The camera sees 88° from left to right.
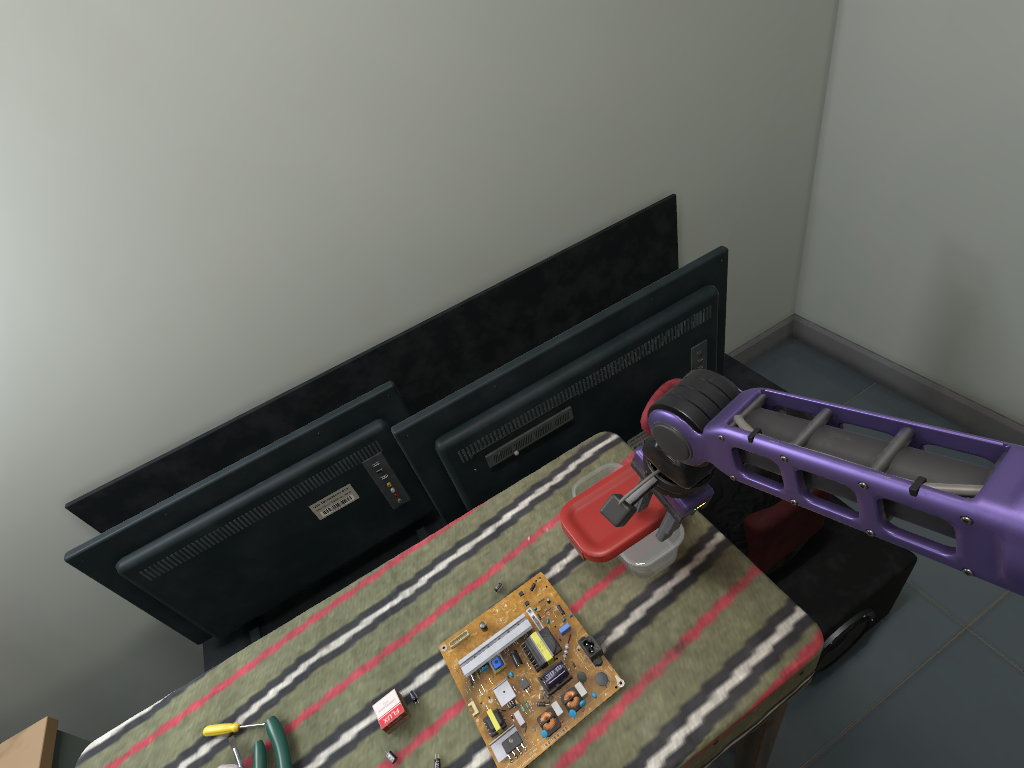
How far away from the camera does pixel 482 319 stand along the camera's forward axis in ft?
4.143

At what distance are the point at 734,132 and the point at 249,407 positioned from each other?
1.352m

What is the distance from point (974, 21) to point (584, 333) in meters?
1.076

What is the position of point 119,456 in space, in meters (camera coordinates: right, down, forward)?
(-0.777, 0.144, 1.056)

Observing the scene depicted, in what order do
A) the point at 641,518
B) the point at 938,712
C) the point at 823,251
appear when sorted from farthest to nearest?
1. the point at 823,251
2. the point at 938,712
3. the point at 641,518

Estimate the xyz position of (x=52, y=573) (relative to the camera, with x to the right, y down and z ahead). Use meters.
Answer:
(-0.961, 0.396, 1.115)

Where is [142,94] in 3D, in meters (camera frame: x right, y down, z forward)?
(-0.551, -0.432, 0.795)

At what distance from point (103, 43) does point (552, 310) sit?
95.2 centimetres

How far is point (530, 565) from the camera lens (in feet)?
2.503

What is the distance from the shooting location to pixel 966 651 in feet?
3.893

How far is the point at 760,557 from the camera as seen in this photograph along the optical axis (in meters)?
0.985

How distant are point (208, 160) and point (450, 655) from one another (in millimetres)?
852

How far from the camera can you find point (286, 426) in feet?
3.811

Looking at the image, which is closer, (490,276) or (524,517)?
(524,517)

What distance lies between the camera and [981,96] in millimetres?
1165

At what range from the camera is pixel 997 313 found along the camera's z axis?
1.352 meters

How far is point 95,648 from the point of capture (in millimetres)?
1262

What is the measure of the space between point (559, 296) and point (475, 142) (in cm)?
42.4

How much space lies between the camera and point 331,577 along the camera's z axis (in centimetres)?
126.8

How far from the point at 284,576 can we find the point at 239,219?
2.397 feet

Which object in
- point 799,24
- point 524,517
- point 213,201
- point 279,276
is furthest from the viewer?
point 799,24

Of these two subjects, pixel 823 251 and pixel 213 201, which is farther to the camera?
pixel 823 251

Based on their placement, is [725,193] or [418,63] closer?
[418,63]
